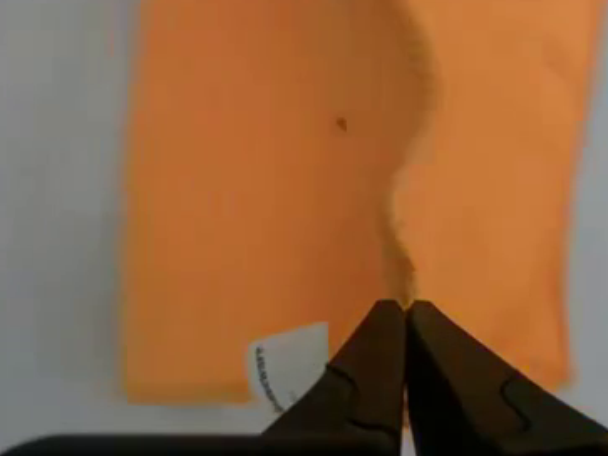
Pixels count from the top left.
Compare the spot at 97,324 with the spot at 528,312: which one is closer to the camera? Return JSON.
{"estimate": "spot at 97,324"}

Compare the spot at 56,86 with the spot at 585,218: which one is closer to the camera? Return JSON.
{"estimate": "spot at 56,86"}

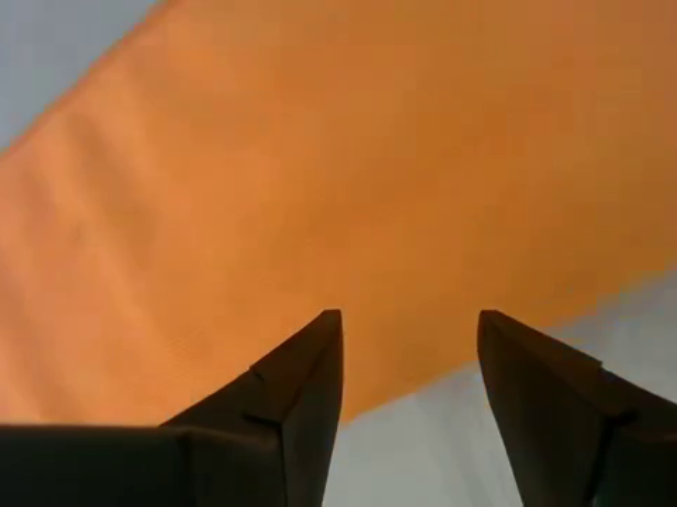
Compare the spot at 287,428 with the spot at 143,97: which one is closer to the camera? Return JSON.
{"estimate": "spot at 287,428"}

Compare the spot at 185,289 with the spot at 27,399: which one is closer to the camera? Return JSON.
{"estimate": "spot at 185,289"}

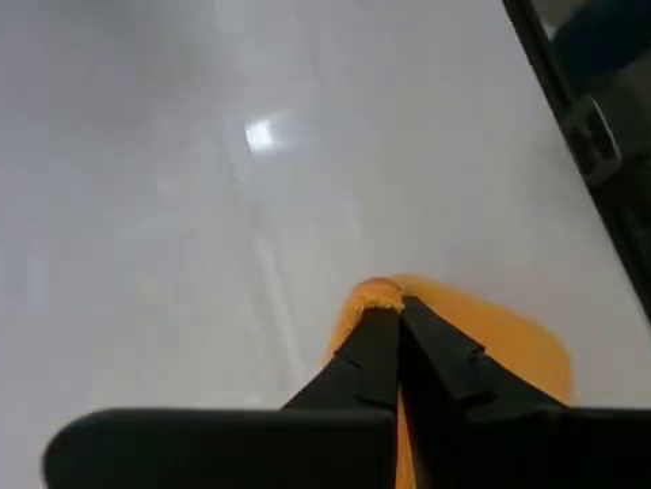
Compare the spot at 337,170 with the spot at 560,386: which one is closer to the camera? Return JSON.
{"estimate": "spot at 560,386"}

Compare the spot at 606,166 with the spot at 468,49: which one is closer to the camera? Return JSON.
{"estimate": "spot at 606,166"}

